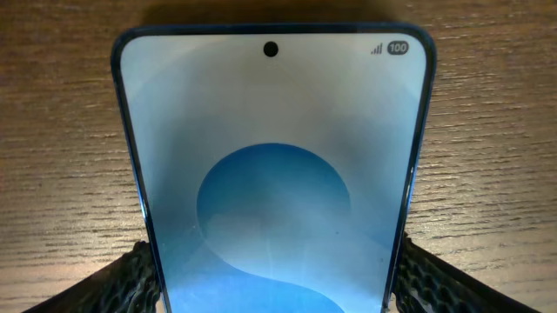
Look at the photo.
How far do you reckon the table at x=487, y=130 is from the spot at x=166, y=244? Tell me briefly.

Somewhere around 0.099 m.

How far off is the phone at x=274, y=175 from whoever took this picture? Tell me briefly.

Close to 0.073 m.

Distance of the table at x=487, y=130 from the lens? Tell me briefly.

Somewhere near 0.081 m.

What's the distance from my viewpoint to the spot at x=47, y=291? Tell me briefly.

0.103 m from the camera.

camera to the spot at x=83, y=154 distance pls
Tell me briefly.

Approximately 0.083 m.

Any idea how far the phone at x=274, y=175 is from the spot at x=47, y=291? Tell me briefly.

Around 0.100 m.

